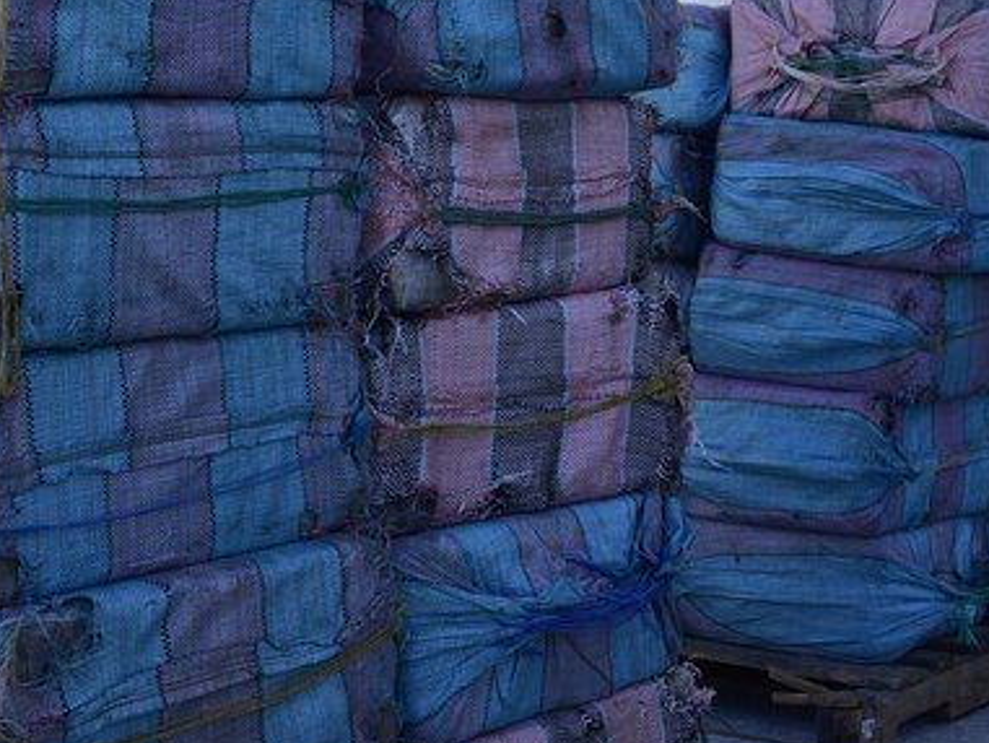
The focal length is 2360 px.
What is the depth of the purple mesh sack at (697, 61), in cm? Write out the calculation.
Edges: (725, 8), (670, 131)
True size ≈ 30.9 cm
Apparent size = √((725 - 670)² + (131 - 8)²) = 135 px
Depth = focal length × true size / apparent size = 2360 × 30.9 / 135 = 540.2 cm
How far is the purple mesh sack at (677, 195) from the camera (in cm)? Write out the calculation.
Edges: (681, 131), (681, 262)
True size ≈ 30.0 cm
Apparent size = 262 - 131 = 131 px
Depth = focal length × true size / apparent size = 2360 × 30.0 / 131 = 540.5 cm
